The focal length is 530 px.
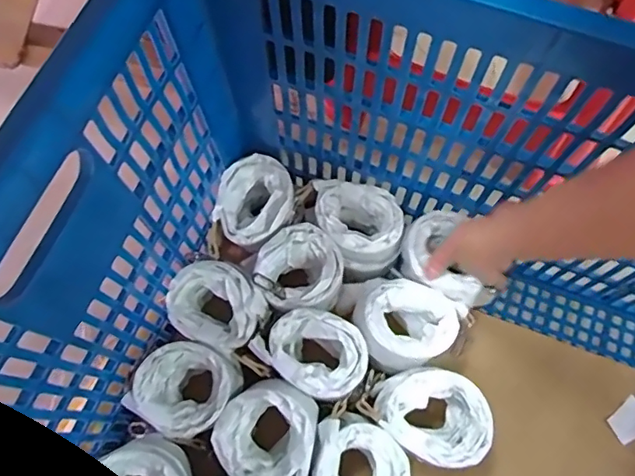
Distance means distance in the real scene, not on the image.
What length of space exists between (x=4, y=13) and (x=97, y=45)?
28.9 centimetres

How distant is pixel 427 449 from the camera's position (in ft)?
1.691

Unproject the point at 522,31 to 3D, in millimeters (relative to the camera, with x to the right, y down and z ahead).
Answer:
(130, -131, 334)

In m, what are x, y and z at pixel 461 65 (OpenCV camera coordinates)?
(0.103, -0.124, 0.380)

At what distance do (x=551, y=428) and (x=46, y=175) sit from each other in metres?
0.586

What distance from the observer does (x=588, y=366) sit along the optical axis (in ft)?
2.123

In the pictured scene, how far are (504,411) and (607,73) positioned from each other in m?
0.429

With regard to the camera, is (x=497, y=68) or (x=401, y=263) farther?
(x=401, y=263)

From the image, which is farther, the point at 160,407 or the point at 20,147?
the point at 160,407

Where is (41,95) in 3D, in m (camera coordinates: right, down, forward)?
(-0.163, -0.084, 0.310)

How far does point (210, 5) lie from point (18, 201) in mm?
235

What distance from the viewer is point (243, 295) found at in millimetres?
564

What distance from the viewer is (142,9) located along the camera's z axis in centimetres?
36.0

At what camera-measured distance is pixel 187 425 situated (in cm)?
52.5

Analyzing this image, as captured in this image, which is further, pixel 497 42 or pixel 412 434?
pixel 412 434

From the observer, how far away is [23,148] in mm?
304

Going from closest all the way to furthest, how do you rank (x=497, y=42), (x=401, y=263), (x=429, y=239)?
1. (x=497, y=42)
2. (x=429, y=239)
3. (x=401, y=263)

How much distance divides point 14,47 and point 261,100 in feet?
0.936

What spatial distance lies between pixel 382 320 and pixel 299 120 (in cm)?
22.3

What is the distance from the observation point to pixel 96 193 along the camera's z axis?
38.2cm

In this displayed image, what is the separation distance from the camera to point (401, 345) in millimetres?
541

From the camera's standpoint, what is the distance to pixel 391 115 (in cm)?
47.4

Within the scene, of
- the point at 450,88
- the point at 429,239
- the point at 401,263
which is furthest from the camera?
the point at 401,263
